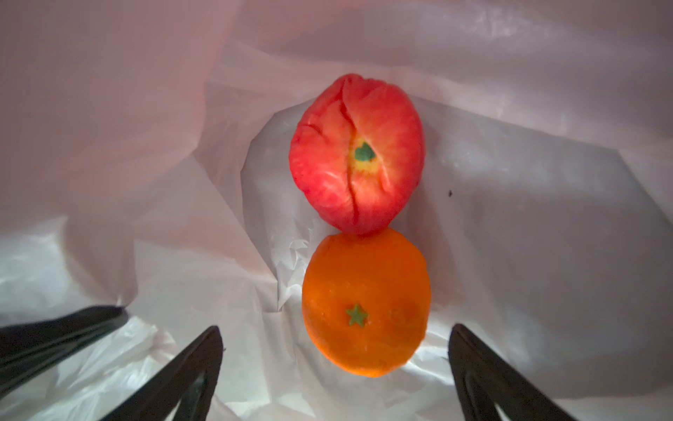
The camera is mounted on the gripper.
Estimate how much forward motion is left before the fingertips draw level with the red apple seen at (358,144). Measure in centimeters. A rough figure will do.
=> ~4 centimeters.
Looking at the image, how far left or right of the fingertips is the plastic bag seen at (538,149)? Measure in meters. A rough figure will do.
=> 0.12 meters to the right.
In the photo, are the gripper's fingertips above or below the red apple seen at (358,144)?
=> The gripper's fingertips appear below the red apple seen at (358,144) in the photo.
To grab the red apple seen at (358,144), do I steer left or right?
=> Right.
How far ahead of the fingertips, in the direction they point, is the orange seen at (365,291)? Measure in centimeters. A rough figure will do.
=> ~2 centimeters.
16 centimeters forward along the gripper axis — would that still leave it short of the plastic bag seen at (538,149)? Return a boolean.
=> False
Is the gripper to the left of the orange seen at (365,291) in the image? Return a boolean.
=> True
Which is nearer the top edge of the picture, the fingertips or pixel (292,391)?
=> The fingertips are nearer the top of the picture than pixel (292,391).
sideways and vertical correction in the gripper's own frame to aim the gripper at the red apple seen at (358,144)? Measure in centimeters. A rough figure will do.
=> 1 centimeter to the right / 6 centimeters up.
